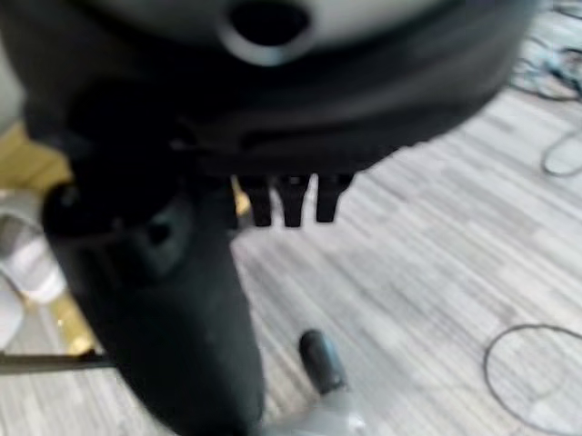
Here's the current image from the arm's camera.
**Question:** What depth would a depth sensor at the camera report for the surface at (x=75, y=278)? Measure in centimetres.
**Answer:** around 5.9 cm

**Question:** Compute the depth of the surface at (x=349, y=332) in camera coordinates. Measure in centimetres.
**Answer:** around 53.1 cm

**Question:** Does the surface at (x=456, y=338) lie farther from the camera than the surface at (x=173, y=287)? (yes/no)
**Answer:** yes

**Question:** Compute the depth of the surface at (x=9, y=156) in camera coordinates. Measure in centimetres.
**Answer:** around 42.2 cm

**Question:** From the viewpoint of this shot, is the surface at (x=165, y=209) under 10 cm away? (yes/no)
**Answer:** yes

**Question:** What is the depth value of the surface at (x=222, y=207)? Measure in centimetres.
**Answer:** around 7.6 cm

